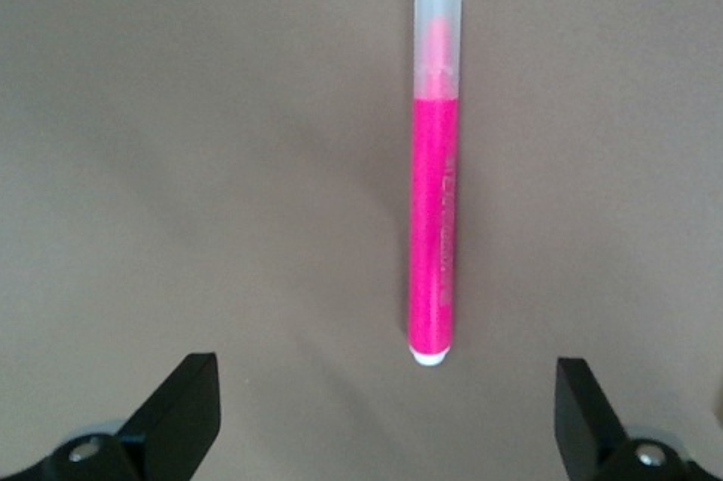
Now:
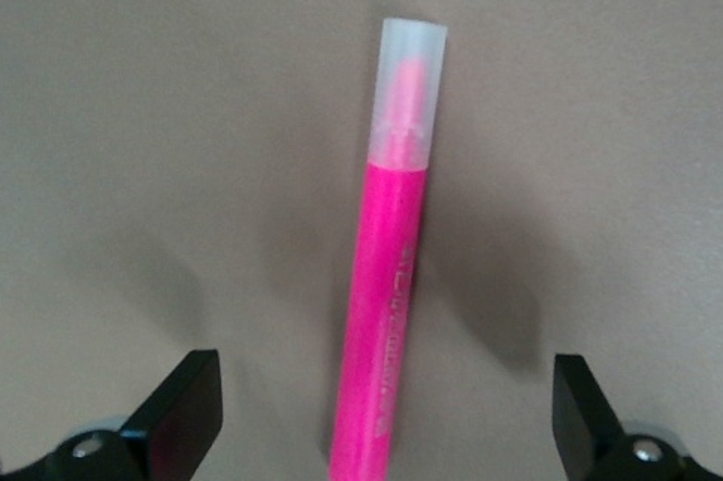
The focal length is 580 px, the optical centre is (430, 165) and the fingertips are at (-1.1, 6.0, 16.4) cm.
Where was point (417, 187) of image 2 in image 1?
[452, 111]
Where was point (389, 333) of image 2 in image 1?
[442, 224]
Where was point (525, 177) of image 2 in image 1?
[532, 96]
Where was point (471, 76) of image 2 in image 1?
[484, 26]
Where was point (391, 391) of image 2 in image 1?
[449, 270]
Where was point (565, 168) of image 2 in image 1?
[563, 88]
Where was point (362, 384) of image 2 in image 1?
[426, 263]
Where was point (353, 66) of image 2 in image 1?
[395, 29]
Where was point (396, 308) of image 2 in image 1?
[446, 204]
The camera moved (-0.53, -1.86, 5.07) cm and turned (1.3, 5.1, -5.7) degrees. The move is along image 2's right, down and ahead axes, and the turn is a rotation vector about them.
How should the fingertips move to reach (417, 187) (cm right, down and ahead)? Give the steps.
Same point in image 1: (452, 111)
Lens distortion: small
Corrected for the turn = (452, 111) rotated by (-1.3, -5.1, 5.7) degrees = (405, 124)
Parallax in y = 124 - 187 = -63 px
Pixels from centre = 124 - 165 = -41 px
Depth = (focal length × move down - pixels from centre × move ahead) / parallax = (580 × (-1.86) - (-41) × 5.07) / (-63) = (-1078.8 - (-207.87)) / (-63) = -870.93 / (-63) = 13.8 cm
Right of the camera = (x - centre x) × depth / focal length = (417 - 430) × 13.8 / 580 = -0.3 cm
Down from the camera = (y - centre y) × depth / focal length = (187 - 165) × 13.8 / 580 = 0.5 cm
Offset = (right, down, depth) - fingertips = (-0.3, 0.5, 13.8) - (-1.1, 6.0, 16.4) = (0.8, -5.5, -2.6) cm
Between the fingers? no
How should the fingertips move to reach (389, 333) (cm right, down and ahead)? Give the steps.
Same point in image 1: (442, 224)
Lens distortion: small
Corrected for the turn = (442, 224) rotated by (-1.3, -5.1, 5.7) degrees = (384, 236)
Parallax in y = 236 - 333 = -97 px
Pixels from centre = 236 - 165 = 71 px
Depth = (focal length × move down - pixels from centre × move ahead) / parallax = (580 × (-1.86) - 71 × 5.07) / (-97) = (-1078.8 - 359.97) / (-97) = -1438.77 / (-97) = 14.8 cm
Right of the camera = (x - centre x) × depth / focal length = (389 - 430) × 14.8 / 580 = -1.0 cm
Down from the camera = (y - centre y) × depth / focal length = (333 - 165) × 14.8 / 580 = 4.3 cm
Offset = (right, down, depth) - fingertips = (-1.0, 4.3, 14.8) - (-1.1, 6.0, 16.4) = (0.1, -1.7, -1.6) cm
Between the fingers? no
